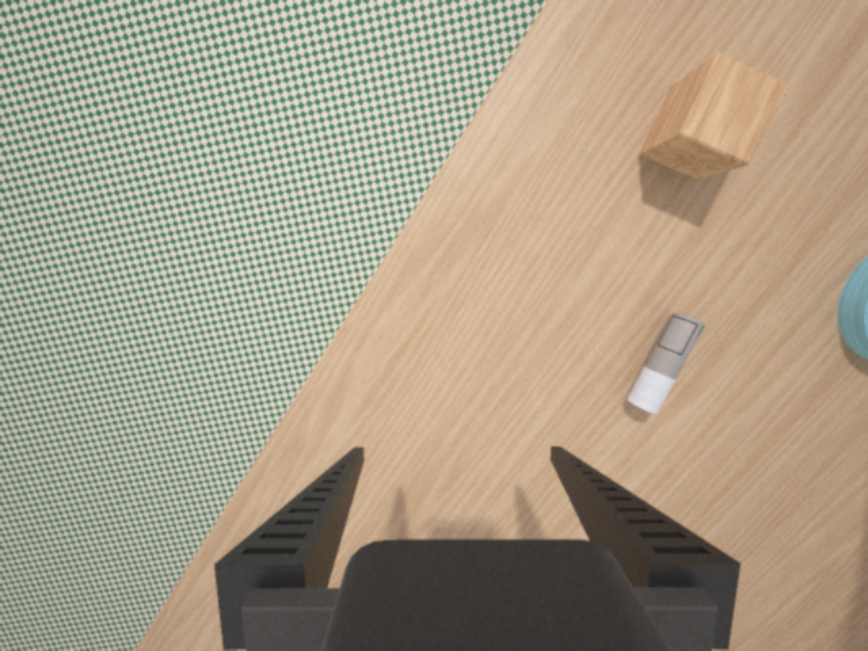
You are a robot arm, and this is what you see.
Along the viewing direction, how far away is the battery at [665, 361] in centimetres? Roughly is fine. Approx. 25 centimeters
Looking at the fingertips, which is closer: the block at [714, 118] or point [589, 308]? Point [589, 308]
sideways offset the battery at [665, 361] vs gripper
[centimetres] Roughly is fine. 15 centimeters right
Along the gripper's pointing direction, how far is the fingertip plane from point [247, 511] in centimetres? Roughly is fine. Approx. 12 centimeters
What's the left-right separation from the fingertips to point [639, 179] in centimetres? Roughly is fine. 13 centimeters right
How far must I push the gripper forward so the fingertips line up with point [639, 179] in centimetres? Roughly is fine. Approx. 11 centimeters
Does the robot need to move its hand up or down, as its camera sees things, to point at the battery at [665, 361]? Up
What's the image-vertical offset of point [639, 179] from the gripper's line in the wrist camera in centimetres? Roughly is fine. 14 centimeters up
